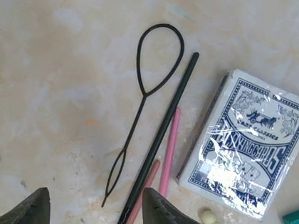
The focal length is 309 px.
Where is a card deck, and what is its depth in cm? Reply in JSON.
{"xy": [249, 142], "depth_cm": 21.3}
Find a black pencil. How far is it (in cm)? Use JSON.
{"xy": [156, 145], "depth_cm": 23.4}
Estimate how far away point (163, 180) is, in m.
0.237
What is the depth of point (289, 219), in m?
0.227
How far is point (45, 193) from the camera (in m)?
0.136
